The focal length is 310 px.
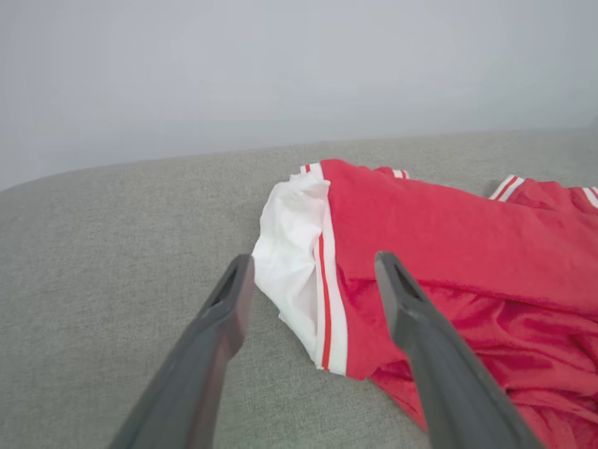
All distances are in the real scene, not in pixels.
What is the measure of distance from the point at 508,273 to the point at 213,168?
0.261 m

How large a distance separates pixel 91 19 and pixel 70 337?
295 millimetres

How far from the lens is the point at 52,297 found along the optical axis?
226 mm

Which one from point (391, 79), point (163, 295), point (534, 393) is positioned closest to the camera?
point (534, 393)

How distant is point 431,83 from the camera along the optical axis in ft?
1.385

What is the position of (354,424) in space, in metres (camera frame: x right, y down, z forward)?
(0.033, 0.118, 0.181)

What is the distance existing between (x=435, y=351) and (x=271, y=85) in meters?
0.378

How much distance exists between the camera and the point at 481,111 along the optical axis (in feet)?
1.595

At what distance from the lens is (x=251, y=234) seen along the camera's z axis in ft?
0.836

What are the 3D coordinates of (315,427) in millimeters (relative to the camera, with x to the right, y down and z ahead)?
(9, 118, 180)

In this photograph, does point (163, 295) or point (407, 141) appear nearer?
point (163, 295)

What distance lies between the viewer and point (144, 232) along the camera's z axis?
25.7 cm

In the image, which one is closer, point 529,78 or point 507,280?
point 507,280

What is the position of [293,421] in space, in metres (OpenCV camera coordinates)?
(-0.004, 0.115, 0.181)

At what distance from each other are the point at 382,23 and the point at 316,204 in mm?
264

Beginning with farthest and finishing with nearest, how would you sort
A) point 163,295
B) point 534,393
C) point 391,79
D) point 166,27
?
point 391,79 > point 166,27 > point 163,295 > point 534,393

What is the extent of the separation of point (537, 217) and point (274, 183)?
222mm

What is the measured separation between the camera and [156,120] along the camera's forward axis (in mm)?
390

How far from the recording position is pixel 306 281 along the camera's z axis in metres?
0.199

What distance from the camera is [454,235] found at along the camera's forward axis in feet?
0.689

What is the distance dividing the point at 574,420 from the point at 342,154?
27.1cm

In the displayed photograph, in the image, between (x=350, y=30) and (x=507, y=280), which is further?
(x=350, y=30)

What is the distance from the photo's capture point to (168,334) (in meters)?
0.208
